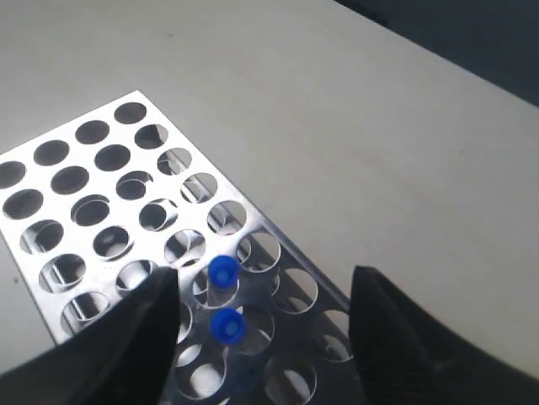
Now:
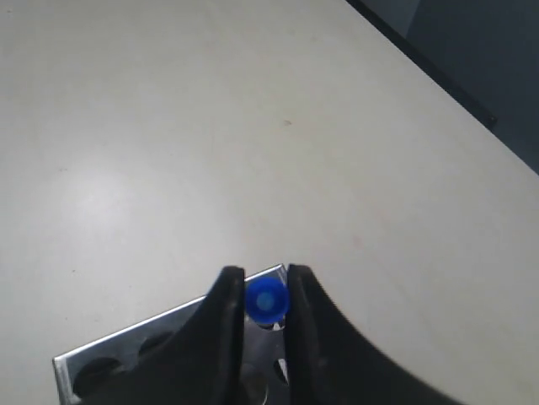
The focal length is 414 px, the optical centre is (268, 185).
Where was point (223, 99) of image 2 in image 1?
[109, 29]
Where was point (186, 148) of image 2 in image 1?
[81, 71]
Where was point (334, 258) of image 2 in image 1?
[217, 118]
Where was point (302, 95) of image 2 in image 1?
[179, 12]
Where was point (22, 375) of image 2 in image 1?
out of view
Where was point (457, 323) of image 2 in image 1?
[318, 136]
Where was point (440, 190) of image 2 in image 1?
[302, 53]
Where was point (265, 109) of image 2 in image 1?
[147, 28]
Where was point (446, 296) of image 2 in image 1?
[309, 121]
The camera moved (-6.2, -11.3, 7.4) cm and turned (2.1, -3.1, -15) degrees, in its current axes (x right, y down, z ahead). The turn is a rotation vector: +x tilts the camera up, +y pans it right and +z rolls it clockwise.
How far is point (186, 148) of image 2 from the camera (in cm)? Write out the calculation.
Same point in image 1: (81, 71)
Lens distortion: small
Without the rotation = (81, 71) rotated by (-2.1, 3.1, 15) degrees = (141, 49)
Disparity in y = 49 - 148 = -99 px
Pixels from centre = 49 - 185 = -136 px
Depth = (focal length * move down - pixels from centre * move ahead) / disparity = (414 * (-11.3) - (-136) * 7.4) / (-99) = (-4678.2 - (-1006.4)) / (-99) = -3671.8 / (-99) = 37.1 cm
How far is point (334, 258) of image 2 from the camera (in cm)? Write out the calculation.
Same point in image 1: (217, 118)
Lens distortion: small
Without the rotation = (217, 118) rotated by (-2.1, 3.1, 15) degrees = (256, 126)
Disparity in y = 126 - 258 = -132 px
Pixels from centre = 126 - 185 = -59 px
Depth = (focal length * move down - pixels from centre * move ahead) / disparity = (414 * (-11.3) - (-59) * 7.4) / (-132) = (-4678.2 - (-436.6)) / (-132) = -4241.6 / (-132) = 32.1 cm
